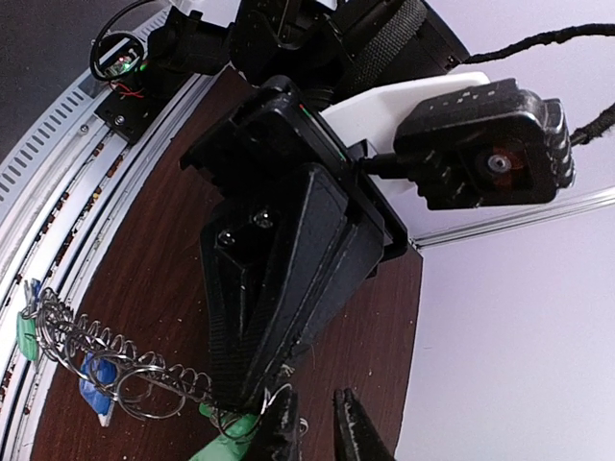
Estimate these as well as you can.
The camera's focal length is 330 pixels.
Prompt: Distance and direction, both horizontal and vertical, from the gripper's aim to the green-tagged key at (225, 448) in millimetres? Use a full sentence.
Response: The planar move that aligns the end effector with the green-tagged key at (225, 448) is 28 mm to the left and 9 mm down.

